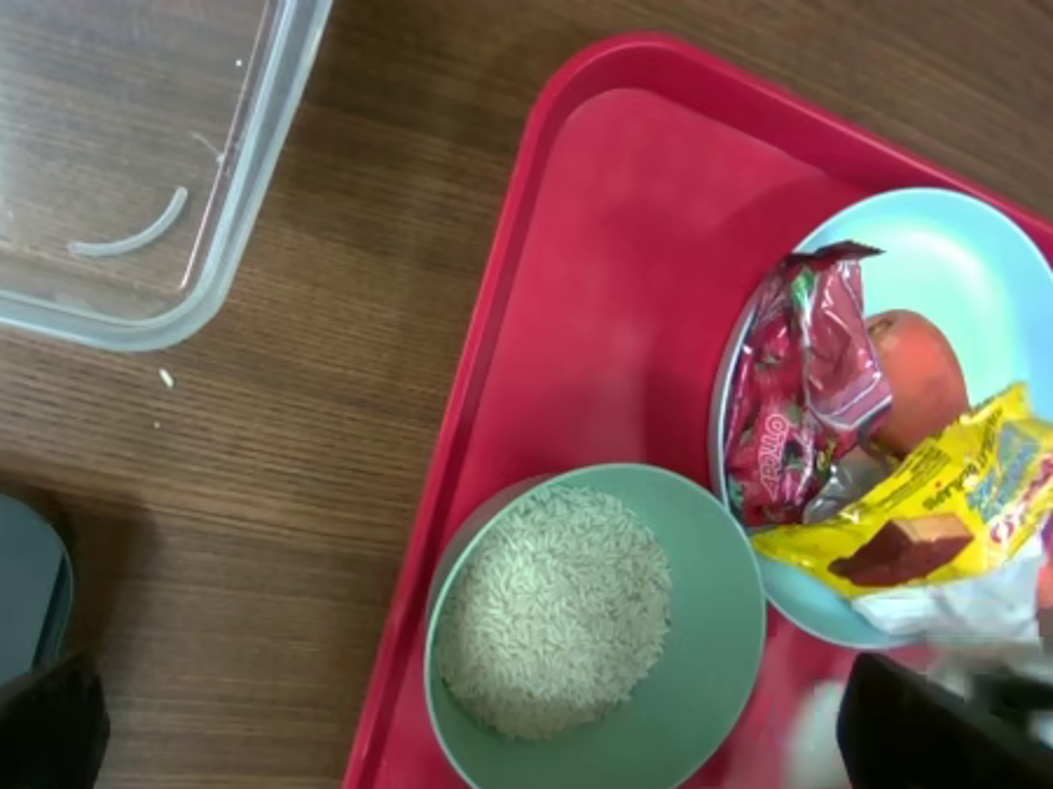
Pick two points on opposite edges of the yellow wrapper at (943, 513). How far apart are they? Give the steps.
Actual size ≈ 4.4 cm
Edges: (910, 455), (979, 573)
Size in the image = √((979 - 910)² + (573 - 455)²) = 137 px
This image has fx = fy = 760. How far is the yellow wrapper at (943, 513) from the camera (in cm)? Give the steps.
Distance from the camera = focal length × actual size / size in the image = 760 × 4.4 / 137 = 24.4 cm
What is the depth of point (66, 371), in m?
0.229
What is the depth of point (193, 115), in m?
0.229
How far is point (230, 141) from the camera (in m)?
0.233
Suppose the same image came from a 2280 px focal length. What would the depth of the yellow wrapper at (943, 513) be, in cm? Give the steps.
Distance from the camera = focal length × actual size / size in the image = 2280 × 4.4 / 137 = 73.2 cm
